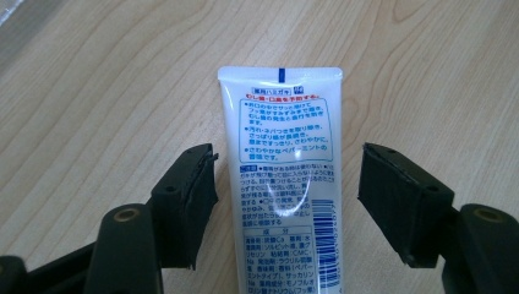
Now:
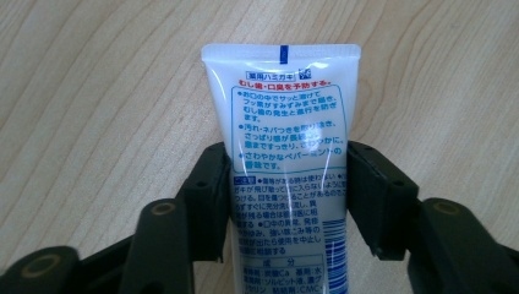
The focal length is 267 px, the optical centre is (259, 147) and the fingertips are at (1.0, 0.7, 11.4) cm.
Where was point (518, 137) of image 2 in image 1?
[484, 150]
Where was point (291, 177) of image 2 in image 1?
[287, 165]
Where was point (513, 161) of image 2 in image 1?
[481, 170]
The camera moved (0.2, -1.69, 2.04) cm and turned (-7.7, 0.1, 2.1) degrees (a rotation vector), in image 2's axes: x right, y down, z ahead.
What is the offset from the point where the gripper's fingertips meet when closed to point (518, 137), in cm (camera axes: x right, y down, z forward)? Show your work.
Same point in image 1: (484, 150)
Lens distortion: small
With the camera's turn undone = (484, 150) rotated by (7.7, -0.1, -2.1) degrees = (485, 106)
Shift in x = 485 - 518 = -33 px
Pixels from centre = 485 - 259 = 226 px
Depth = (focal length × move right - pixels from centre × move ahead) / shift = (267 × 0.2 - 226 × 2.04) / (-33) = (53.4 - 461.04) / (-33) = -407.64 / (-33) = 12.4 cm
Right of the camera = (x - centre x) × depth / focal length = (518 - 259) × 12.4 / 267 = 12.0 cm
Down from the camera = (y - centre y) × depth / focal length = (137 - 147) × 12.4 / 267 = -0.5 cm
Offset = (right, down, depth) - fingertips = (12.0, -0.5, 12.4) - (1.0, 0.7, 11.4) = (11.0, -1.2, 1.0) cm
Is that point where the fingertips would close? no
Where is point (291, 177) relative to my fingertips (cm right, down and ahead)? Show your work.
Same point in image 1: (287, 165)
Lens distortion: small
With the camera's turn undone = (287, 165) rotated by (7.7, -0.1, -2.1) degrees = (287, 128)
Shift in y = 128 - 177 = -49 px
Pixels from centre = 128 - 147 = -19 px
Depth = (focal length × move down - pixels from centre × move ahead) / shift = (267 × (-1.69) - (-19) × 2.04) / (-49) = (-451.23 - (-38.76)) / (-49) = -412.47 / (-49) = 8.4 cm
Right of the camera = (x - centre x) × depth / focal length = (291 - 259) × 8.4 / 267 = 1.0 cm
Down from the camera = (y - centre y) × depth / focal length = (177 - 147) × 8.4 / 267 = 0.9 cm
Offset = (right, down, depth) - fingertips = (1.0, 0.9, 8.4) - (1.0, 0.7, 11.4) = (0.0, 0.2, -3.0) cm
Is that point where the fingertips would close? maybe
